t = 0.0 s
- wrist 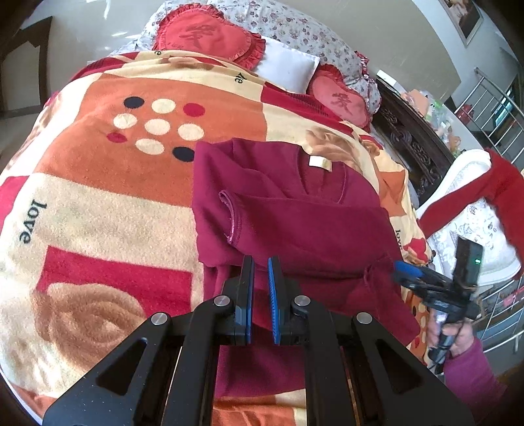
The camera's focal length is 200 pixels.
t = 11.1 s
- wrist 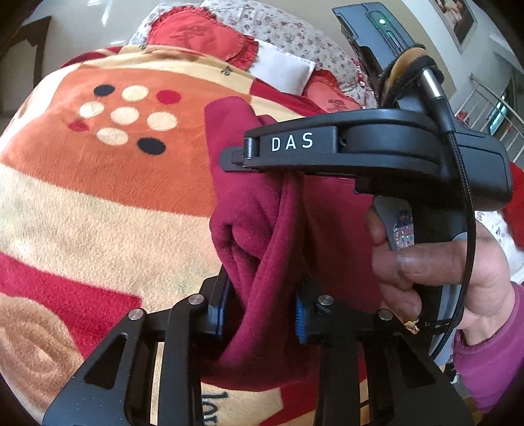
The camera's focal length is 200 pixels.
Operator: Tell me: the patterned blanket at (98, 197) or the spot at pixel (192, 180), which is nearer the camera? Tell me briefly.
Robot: Looks like the patterned blanket at (98, 197).
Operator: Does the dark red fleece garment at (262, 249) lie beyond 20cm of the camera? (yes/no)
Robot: no
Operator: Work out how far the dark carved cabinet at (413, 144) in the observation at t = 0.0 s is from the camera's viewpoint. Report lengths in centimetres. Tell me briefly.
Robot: Depth: 93cm.
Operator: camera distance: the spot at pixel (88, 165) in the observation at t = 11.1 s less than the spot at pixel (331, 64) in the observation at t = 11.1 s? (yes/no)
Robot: yes
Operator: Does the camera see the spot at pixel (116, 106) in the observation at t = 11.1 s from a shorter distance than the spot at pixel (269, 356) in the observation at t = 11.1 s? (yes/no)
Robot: no
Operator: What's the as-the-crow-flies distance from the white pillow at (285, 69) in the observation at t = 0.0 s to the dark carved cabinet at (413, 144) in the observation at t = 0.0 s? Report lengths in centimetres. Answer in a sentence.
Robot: My estimate is 91cm.
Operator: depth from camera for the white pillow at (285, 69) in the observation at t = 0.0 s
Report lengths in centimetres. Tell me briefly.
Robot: 65cm from the camera.
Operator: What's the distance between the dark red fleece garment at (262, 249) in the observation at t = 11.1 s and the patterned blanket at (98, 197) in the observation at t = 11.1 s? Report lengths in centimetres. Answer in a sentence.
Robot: They're about 15cm apart.
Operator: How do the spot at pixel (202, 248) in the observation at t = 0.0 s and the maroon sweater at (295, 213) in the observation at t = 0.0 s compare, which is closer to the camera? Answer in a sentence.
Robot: The spot at pixel (202, 248) in the observation at t = 0.0 s sits closer.
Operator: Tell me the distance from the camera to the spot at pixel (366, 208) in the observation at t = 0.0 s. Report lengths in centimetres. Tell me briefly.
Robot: About 33cm.
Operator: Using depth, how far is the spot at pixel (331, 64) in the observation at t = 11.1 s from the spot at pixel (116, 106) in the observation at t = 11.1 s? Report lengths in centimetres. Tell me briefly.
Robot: Around 99cm.
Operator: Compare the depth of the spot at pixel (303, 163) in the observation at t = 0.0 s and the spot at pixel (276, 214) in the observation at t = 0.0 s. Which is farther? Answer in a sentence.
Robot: The spot at pixel (303, 163) in the observation at t = 0.0 s is deeper.
